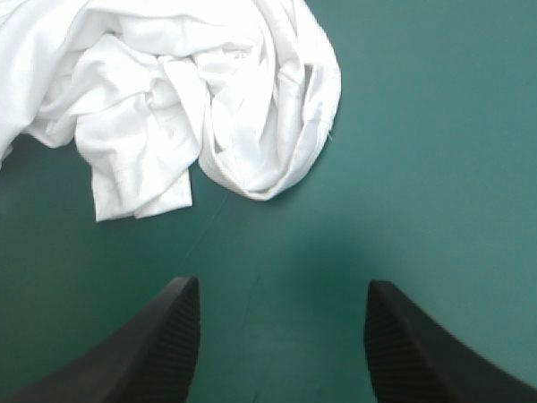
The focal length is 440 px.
**how far till the fingertips are even with the cloth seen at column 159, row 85
In inches, please. Round it. Just the number.**
7

**What two moves in the plane at right angles to the fingers would put the TCP in line with the cloth in inches? Round it. Just the number. Count right and down as positive.**
-3, -2

